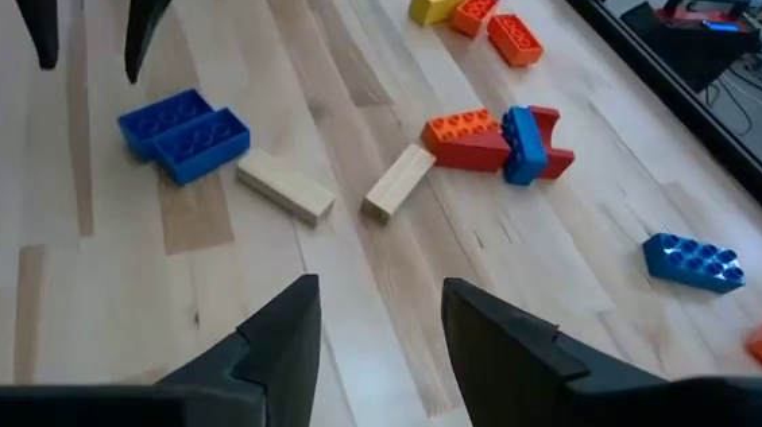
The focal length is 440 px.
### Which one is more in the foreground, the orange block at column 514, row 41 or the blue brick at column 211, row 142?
The blue brick.

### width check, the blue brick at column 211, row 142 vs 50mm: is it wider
No.

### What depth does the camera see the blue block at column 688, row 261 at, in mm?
Around 340mm.

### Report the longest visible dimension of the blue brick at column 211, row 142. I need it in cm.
Around 6.8cm.

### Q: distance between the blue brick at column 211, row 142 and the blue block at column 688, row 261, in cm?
Around 38.1cm.

